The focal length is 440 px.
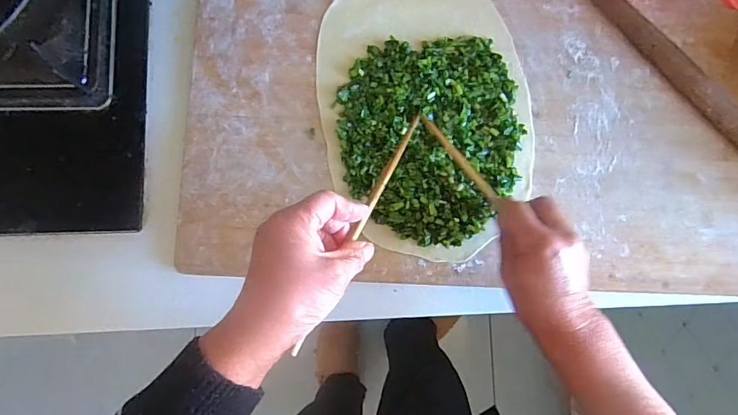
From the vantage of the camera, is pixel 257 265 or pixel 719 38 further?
pixel 719 38

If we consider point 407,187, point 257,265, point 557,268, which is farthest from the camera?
point 407,187

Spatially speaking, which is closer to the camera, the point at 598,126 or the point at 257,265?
the point at 257,265

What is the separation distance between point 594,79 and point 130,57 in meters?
0.50

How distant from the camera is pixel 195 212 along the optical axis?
1.466 feet

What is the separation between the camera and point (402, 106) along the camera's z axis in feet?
1.47

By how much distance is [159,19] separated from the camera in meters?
0.47

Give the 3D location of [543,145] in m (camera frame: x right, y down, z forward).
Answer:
(0.188, -0.067, 0.467)

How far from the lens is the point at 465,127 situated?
17.52 inches

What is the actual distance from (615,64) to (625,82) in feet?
0.08

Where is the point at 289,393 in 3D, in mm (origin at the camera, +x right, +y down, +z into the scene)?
(-199, 468, 1144)

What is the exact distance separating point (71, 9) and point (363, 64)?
307mm

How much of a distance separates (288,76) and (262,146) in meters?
0.08

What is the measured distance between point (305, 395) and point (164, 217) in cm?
84.9

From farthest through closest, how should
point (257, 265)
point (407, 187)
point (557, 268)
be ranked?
point (407, 187)
point (557, 268)
point (257, 265)

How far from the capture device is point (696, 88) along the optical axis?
456 mm

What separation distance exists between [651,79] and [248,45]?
438 mm

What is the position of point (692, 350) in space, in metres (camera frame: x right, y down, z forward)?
(0.533, 0.236, 0.714)

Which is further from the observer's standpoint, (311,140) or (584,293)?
(311,140)

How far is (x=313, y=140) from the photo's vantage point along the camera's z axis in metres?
0.46

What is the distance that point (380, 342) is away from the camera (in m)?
1.22

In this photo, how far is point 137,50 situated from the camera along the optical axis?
47.1cm

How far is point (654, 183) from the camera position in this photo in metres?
0.46
